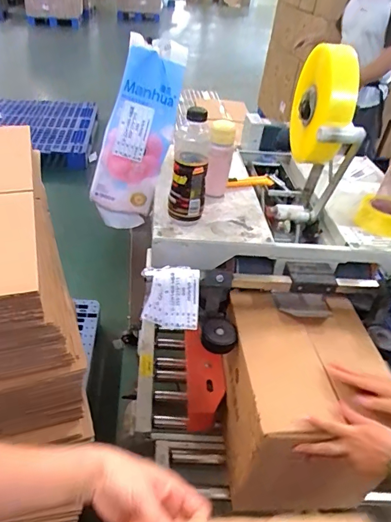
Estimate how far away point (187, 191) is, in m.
0.848
